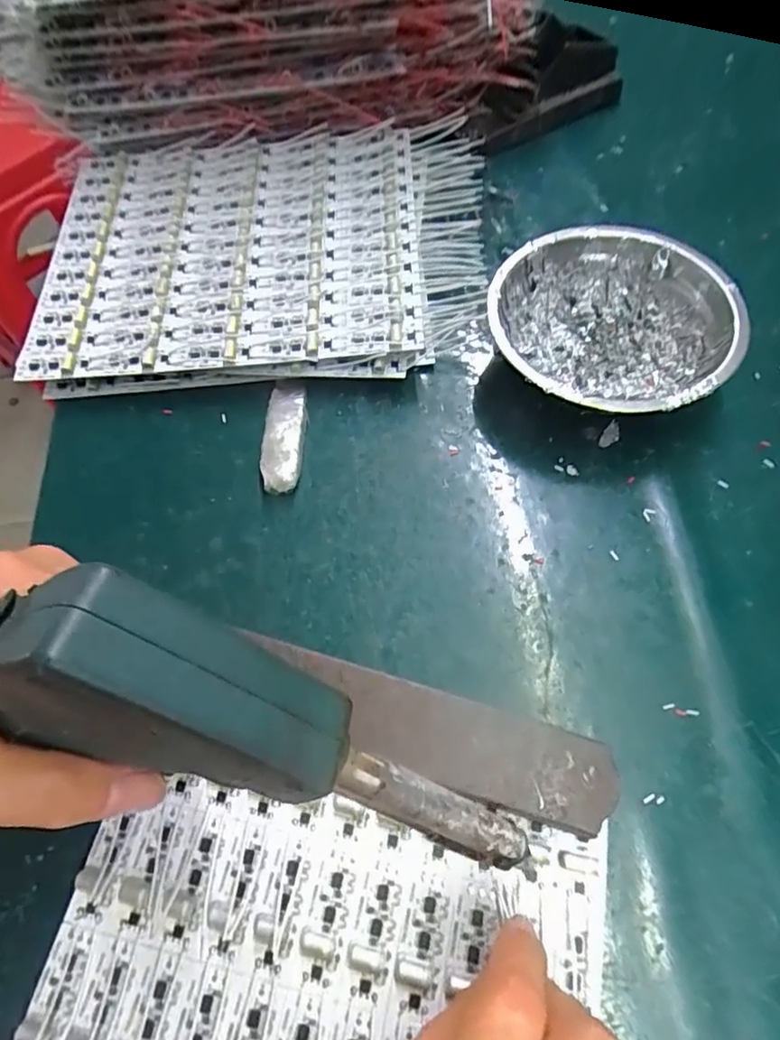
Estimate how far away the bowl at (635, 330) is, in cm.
30.8
